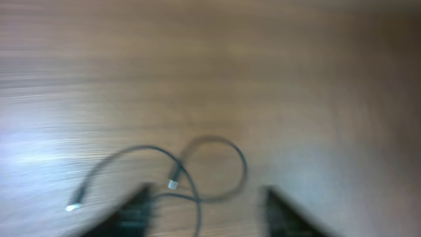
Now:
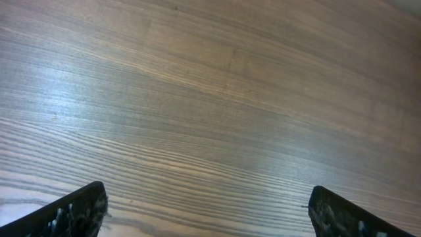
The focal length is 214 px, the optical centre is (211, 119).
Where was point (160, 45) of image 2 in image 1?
[87, 125]
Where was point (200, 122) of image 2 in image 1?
hidden
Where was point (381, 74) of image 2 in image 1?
[331, 71]
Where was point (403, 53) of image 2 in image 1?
[346, 43]
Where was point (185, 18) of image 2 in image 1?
[108, 87]
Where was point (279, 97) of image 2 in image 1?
[232, 132]
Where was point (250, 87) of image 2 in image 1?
[198, 133]
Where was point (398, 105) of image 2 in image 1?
[360, 96]
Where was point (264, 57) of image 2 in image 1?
[204, 97]
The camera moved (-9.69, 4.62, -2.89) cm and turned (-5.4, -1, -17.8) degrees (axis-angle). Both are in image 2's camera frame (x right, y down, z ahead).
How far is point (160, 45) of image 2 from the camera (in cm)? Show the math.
In image 1: (87, 125)
Lens distortion: small
With the camera's turn undone = (87, 125) rotated by (5.4, 1, 17.8) degrees = (98, 67)
Shift in x = 98 - 160 = -62 px
Pixels from centre = 98 - 211 = -113 px
Depth = (focal length * move right - pixels from centre * move ahead) / shift = (214 * (-9.69) - (-113) * (-2.89)) / (-62) = (-2073.66 - 326.57) / (-62) = -2400.23 / (-62) = 38.7 cm
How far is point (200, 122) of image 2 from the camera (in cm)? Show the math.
In image 1: hidden, so can't triangulate
Depth by eye: about 38.7 cm
